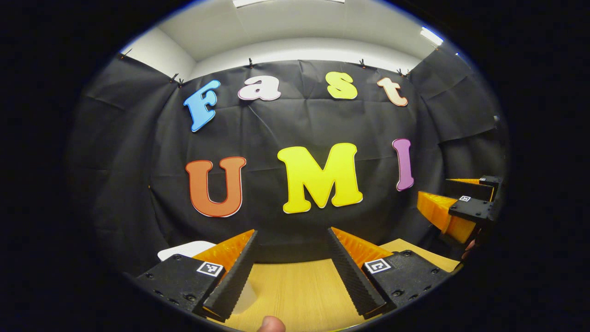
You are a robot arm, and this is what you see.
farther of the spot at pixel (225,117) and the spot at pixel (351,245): The spot at pixel (225,117).
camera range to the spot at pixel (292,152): 548 millimeters.
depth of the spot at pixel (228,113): 576 millimeters.
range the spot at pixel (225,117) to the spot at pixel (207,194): 384 millimeters.
